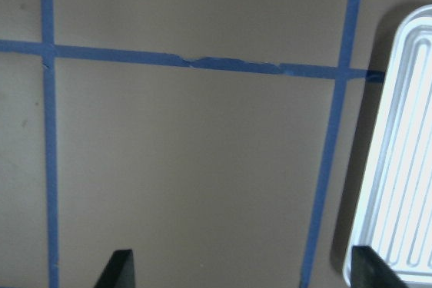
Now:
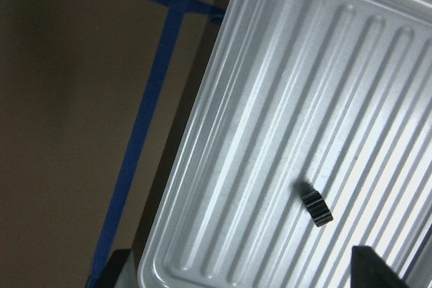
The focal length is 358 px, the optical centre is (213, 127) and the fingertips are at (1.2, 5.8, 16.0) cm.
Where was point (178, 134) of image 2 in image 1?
[358, 169]
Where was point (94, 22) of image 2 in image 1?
[281, 104]
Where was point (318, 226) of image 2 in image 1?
out of view
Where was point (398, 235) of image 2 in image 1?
out of view
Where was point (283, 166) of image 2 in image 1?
out of view
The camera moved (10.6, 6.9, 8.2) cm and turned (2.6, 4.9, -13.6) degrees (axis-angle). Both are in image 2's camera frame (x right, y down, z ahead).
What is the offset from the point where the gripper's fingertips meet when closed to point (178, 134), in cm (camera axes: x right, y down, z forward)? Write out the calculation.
Match in image 1: (358, 169)
Lens distortion: small
With the camera's turn undone = (358, 169) rotated by (-2.6, -4.9, 13.6) degrees = (309, 213)
Disparity in x = 309 − 178 = 131 px
Pixels from centre = 309 − 213 = 96 px
Depth = (focal length × move right − pixels from centre × move ahead) / disparity = (358 × 10.6 − 96 × 8.2) / 131 = (3794.8 − 787.2) / 131 = 3007.6 / 131 = 23.0 cm
Right of the camera = (x − centre x) × depth / focal length = (178 − 213) × 23.0 / 358 = -2.2 cm
Down from the camera = (y − centre y) × depth / focal length = (134 − 127) × 23.0 / 358 = 0.4 cm
From the fingertips = (right, down, depth) − fingertips = (-2.2, 0.4, 23.0) − (1.2, 5.8, 16.0) = (-3.4, -5.4, 7.0) cm
Between the fingers? no
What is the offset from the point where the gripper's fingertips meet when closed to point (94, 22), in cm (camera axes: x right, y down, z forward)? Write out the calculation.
Match in image 1: (281, 104)
Lens distortion: small
With the camera's turn undone = (281, 104) rotated by (-2.6, -4.9, 13.6) degrees = (251, 133)
Disparity in x = 251 − 94 = 157 px
Pixels from centre = 251 − 213 = 38 px
Depth = (focal length × move right − pixels from centre × move ahead) / disparity = (358 × 10.6 − 38 × 8.2) / 157 = (3794.8 − 311.6) / 157 = 3483.2 / 157 = 22.2 cm
Right of the camera = (x − centre x) × depth / focal length = (94 − 213) × 22.2 / 358 = -7.4 cm
Down from the camera = (y − centre y) × depth / focal length = (22 − 127) × 22.2 / 358 = -6.5 cm
From the fingertips = (right, down, depth) − fingertips = (-7.4, -6.5, 22.2) − (1.2, 5.8, 16.0) = (-8.6, -12.3, 6.2) cm
Between the fingers? no
